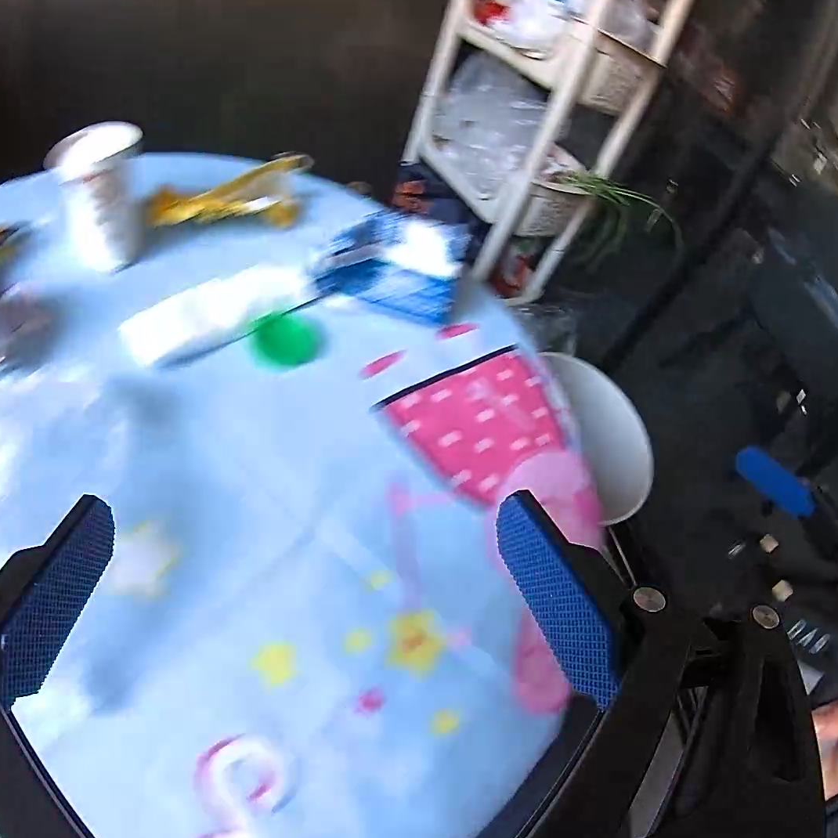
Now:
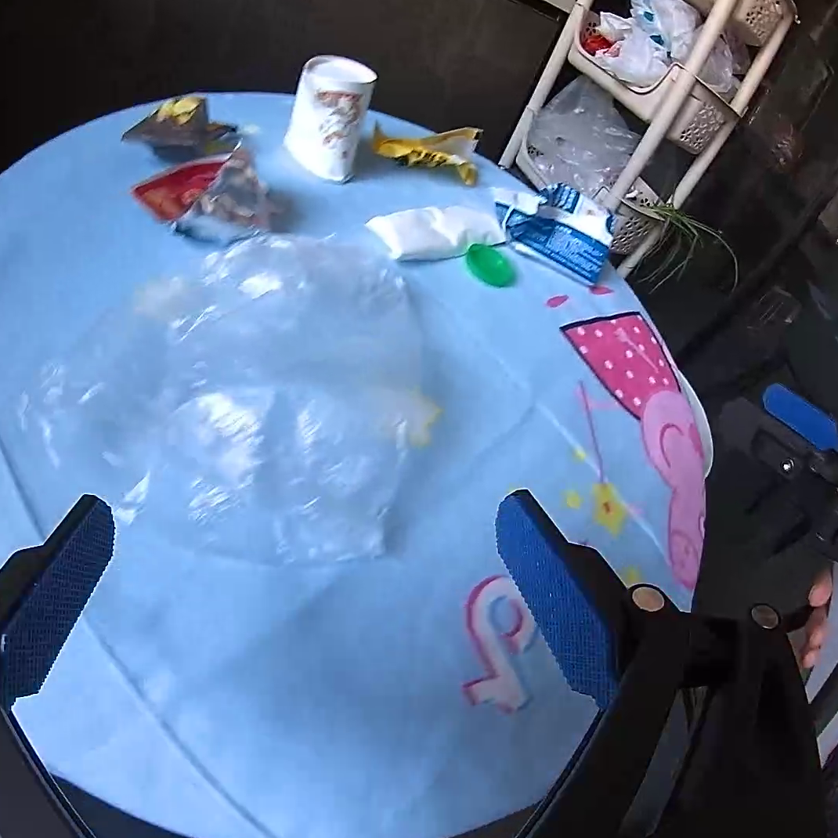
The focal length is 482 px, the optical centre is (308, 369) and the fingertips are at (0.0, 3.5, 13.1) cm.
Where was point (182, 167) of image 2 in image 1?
out of view
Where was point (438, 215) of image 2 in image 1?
[216, 291]
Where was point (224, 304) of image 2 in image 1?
out of view
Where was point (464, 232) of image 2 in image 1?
[250, 305]
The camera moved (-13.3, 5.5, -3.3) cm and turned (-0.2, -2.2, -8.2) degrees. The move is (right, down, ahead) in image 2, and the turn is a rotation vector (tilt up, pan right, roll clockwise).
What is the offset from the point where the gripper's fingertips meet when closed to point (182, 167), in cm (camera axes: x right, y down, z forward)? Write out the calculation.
Same point in image 1: out of view, so can't triangulate
Depth: about 29.6 cm
Right of the camera: about -8.5 cm
Down from the camera: about -13.6 cm
From the fingertips = (right, down, depth) - fingertips = (-8.5, -13.6, 29.6) - (0.0, 3.5, 13.1) = (-8.5, -17.1, 16.5) cm
Between the fingers? no
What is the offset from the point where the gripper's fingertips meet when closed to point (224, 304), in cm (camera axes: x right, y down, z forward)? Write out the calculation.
Same point in image 1: out of view, so can't triangulate
Depth: about 25.4 cm
Right of the camera = (x - centre x) * depth / focal length = (224 - 308) * 25.4 / 482 = -4.4 cm
Down from the camera = (y - centre y) * depth / focal length = (304 - 369) * 25.4 / 482 = -3.4 cm
From the fingertips = (right, down, depth) - fingertips = (-4.4, -3.4, 25.4) - (0.0, 3.5, 13.1) = (-4.4, -6.9, 12.3) cm
Between the fingers? no
